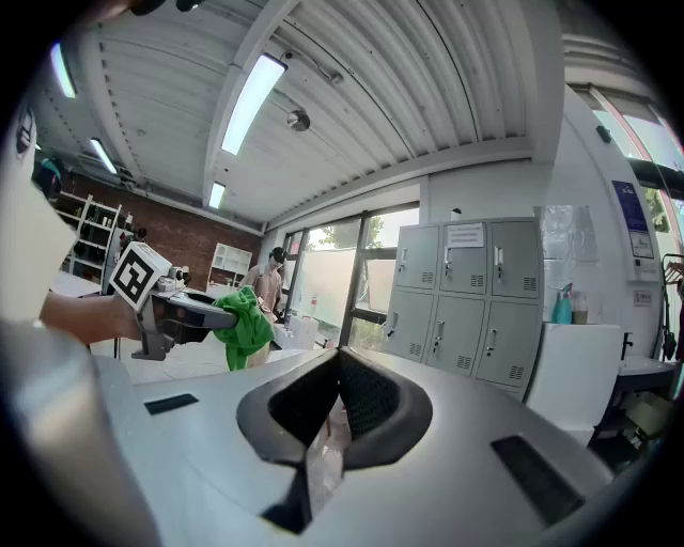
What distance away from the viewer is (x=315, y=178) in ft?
7.488

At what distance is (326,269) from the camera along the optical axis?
286.2cm

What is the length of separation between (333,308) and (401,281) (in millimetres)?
1662

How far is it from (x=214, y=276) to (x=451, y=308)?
499.7cm

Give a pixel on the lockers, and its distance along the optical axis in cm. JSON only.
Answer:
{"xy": [460, 287], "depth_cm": 80.1}

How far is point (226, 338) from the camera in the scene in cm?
21.1

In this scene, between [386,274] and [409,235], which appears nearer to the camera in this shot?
[409,235]

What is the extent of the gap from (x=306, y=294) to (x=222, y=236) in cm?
345.8

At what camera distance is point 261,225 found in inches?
174.65

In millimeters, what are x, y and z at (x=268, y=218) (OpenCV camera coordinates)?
(-2030, -1436, 4143)

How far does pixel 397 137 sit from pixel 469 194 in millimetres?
930

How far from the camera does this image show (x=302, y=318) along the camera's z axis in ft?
6.805

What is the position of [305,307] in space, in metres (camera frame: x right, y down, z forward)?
(-0.496, 0.497, 2.110)

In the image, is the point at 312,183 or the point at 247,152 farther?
the point at 312,183

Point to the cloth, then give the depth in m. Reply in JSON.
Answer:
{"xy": [243, 327], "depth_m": 0.216}

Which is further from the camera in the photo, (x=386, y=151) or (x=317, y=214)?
(x=317, y=214)

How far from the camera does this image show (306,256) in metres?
3.424

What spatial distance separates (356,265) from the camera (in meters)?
2.294

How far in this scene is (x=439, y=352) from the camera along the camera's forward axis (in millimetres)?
792
